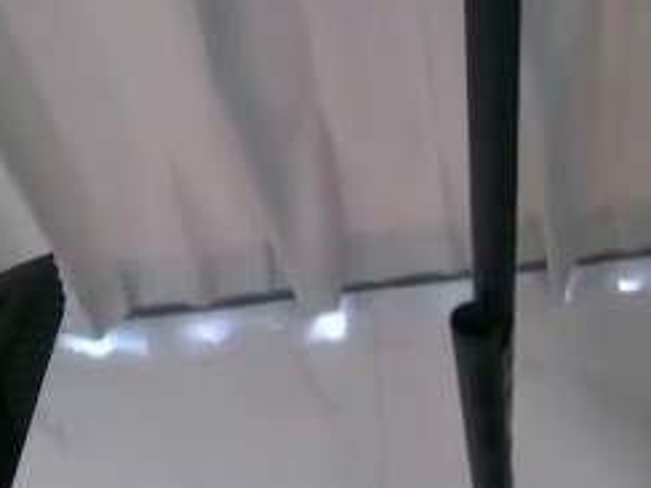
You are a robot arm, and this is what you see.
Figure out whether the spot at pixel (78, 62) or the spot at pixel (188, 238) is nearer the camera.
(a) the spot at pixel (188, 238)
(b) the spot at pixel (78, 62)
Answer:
(b) the spot at pixel (78, 62)
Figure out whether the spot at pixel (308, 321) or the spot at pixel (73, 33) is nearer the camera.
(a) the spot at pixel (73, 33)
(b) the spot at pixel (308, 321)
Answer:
(a) the spot at pixel (73, 33)
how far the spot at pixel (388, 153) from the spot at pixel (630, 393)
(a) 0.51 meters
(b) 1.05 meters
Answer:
(a) 0.51 meters
